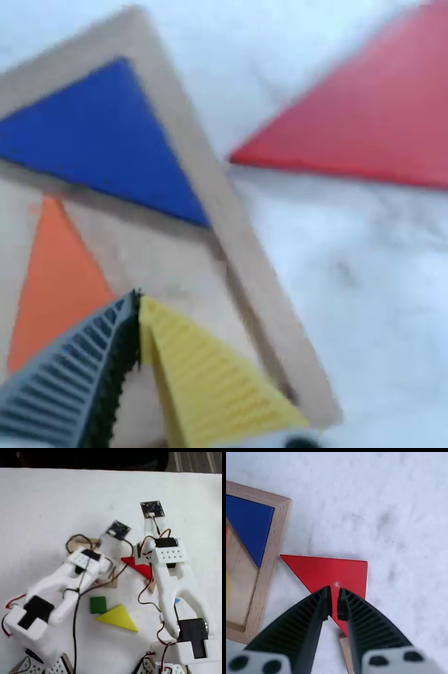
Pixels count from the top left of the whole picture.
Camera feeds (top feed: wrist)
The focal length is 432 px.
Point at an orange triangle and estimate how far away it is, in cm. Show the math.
Location: (56, 284)
Edges: (24, 284), (108, 305)
Span in the image = √((108 - 24)² + (305 - 284)²) = 87 px
Real span ≈ 2.4 cm
Depth = focal length · real span / span in the image = 432 · 2.4 / 87 = 11.9 cm
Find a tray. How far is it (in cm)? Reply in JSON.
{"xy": [243, 241], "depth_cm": 11.4}
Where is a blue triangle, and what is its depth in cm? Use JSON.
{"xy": [93, 138], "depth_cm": 11.3}
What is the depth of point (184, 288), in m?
0.123
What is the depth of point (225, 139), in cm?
12.0
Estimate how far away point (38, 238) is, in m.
0.119
